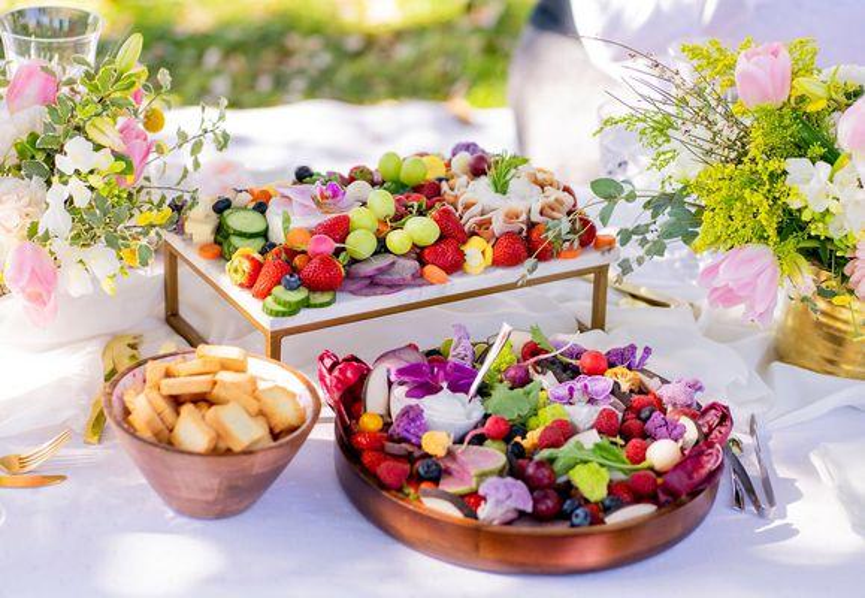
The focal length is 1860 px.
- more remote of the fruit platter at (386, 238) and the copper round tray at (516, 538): fruit platter
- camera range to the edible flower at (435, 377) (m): 1.525
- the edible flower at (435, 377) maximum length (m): 0.070
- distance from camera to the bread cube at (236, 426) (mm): 1391
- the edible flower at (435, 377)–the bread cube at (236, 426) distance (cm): 20.3
